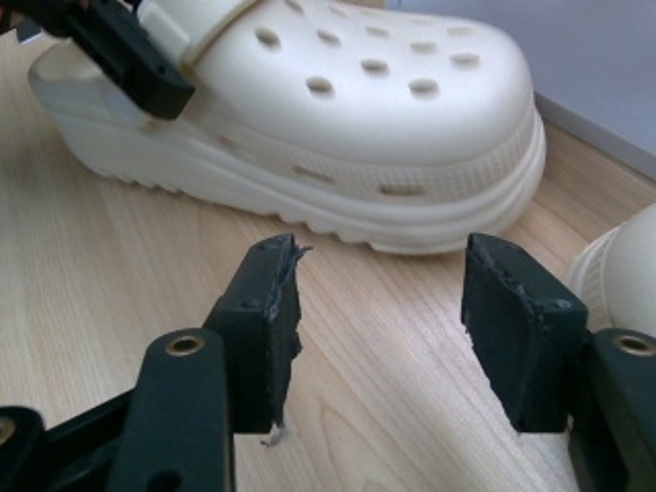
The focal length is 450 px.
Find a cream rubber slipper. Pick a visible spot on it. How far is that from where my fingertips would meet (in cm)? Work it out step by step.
Where the fingertips would meet: at (380, 271), depth ≈ 11.2 cm
Cream rubber slipper: at (357, 128), depth ≈ 15.5 cm
Ahead = object depth - fingertip depth = 15.5 - 11.2 = 4.3 cm
Right of the fingertips ≈ -0.5 cm
Down from the fingertips ≈ -4.7 cm
Distance = √(ahead² + right² + down²) = √(4.3² + (-0.5)² + (-4.7)²) = 6.4 cm
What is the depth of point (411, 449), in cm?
15.6
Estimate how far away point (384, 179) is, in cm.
16.6
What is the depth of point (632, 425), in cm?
5.4
